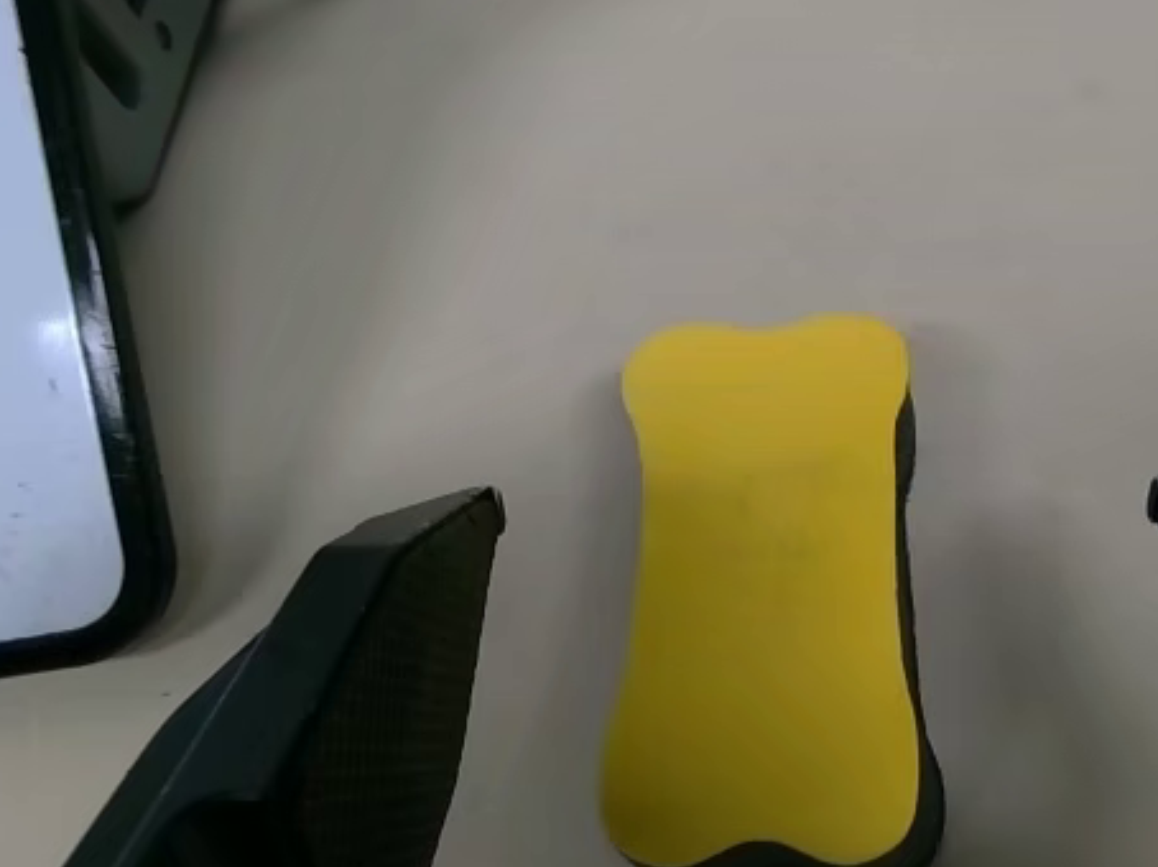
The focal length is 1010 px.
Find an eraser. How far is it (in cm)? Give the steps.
Location: (774, 600)
Endpoints: (633, 603), (911, 603)
Size in pixels = 911 - 633 = 278 px
True size ≈ 2.9 cm
Depth = focal length · true size / size in pixels = 1010 · 2.9 / 278 = 10.5 cm
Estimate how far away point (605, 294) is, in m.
0.156
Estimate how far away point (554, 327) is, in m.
0.154
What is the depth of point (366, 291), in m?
0.164
